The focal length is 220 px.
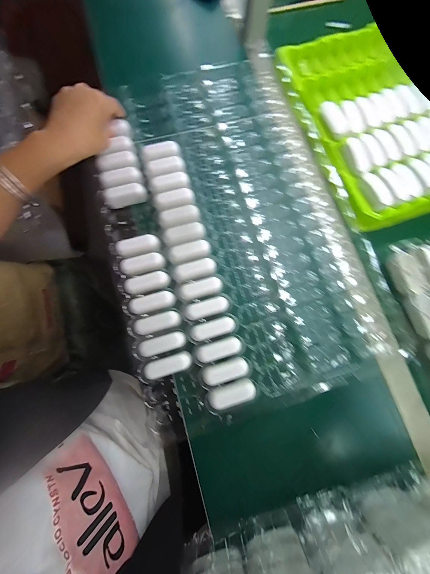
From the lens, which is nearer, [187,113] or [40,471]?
[40,471]

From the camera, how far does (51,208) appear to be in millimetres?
810

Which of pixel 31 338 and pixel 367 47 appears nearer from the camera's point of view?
pixel 367 47

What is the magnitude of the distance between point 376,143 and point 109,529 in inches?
24.81

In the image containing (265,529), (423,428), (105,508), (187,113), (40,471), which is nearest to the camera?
(40,471)

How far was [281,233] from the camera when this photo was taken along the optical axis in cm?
36.5

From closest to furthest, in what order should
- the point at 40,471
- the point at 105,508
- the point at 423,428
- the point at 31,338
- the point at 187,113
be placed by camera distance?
the point at 40,471, the point at 105,508, the point at 423,428, the point at 187,113, the point at 31,338

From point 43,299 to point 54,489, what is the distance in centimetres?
73.6

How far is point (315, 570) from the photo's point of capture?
223mm

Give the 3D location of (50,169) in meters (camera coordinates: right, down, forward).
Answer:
(-0.212, -0.151, 0.279)

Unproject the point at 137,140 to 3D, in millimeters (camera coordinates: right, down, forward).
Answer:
(-138, -264, 389)

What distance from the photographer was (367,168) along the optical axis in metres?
0.362

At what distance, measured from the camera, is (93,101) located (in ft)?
0.940

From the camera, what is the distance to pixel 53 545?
6.59 inches

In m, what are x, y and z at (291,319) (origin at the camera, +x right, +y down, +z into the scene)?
(0.119, 0.051, 0.338)

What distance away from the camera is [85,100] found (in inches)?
10.98

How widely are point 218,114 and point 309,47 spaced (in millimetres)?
234

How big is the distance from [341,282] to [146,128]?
431 mm

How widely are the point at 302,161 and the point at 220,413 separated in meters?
0.429

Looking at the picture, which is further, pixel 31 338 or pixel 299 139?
pixel 31 338

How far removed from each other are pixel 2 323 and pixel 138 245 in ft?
1.794

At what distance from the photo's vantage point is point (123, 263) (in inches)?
12.55

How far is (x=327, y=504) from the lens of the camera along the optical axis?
0.271 metres
